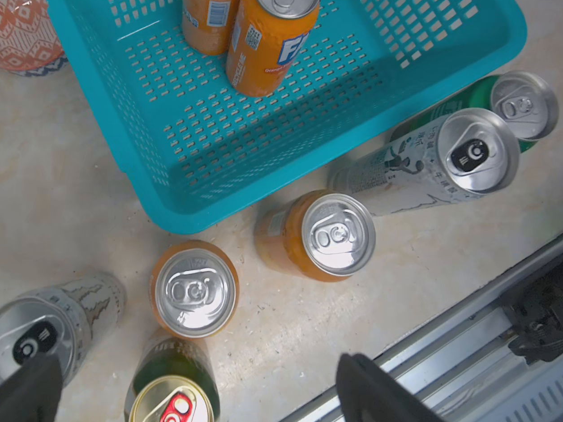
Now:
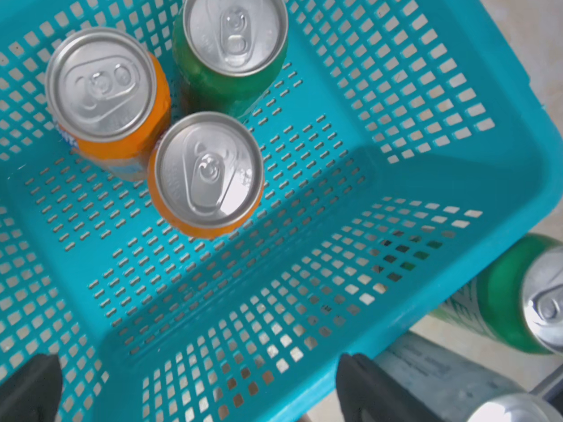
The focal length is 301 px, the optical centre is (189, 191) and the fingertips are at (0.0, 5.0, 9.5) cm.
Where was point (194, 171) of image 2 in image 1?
out of view
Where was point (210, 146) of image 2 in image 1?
out of view
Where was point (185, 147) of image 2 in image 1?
out of view
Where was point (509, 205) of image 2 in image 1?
[484, 56]
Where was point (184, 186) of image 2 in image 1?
out of view
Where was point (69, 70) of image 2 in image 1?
out of view
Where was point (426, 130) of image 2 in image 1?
[430, 29]
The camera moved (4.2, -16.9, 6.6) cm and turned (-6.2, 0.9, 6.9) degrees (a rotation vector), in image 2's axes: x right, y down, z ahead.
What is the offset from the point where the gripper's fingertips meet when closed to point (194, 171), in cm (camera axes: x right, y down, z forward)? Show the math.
Same point in image 1: out of view, so can't triangulate
Estimated depth ~ 14.8 cm
Right of the camera = (x - centre x) * depth / focal length = (194 - 189) * 14.8 / 301 = 0.2 cm
Down from the camera = (y - centre y) * depth / focal length = (171 - 191) * 14.8 / 301 = -1.0 cm
Offset = (right, down, depth) - fingertips = (0.2, -1.0, 14.8) - (0.0, 5.0, 9.5) = (0.2, -6.0, 5.3) cm
Between the fingers? no
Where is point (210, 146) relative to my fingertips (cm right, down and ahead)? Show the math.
Same point in image 1: out of view, so can't triangulate
Estimated depth ~ 14.9 cm
Right of the camera = (x - centre x) * depth / focal length = (210 - 189) * 14.9 / 301 = 1.0 cm
Down from the camera = (y - centre y) * depth / focal length = (146 - 191) * 14.9 / 301 = -2.2 cm
Offset = (right, down, depth) - fingertips = (1.0, -2.2, 14.9) - (0.0, 5.0, 9.5) = (1.0, -7.2, 5.4) cm
Between the fingers? no
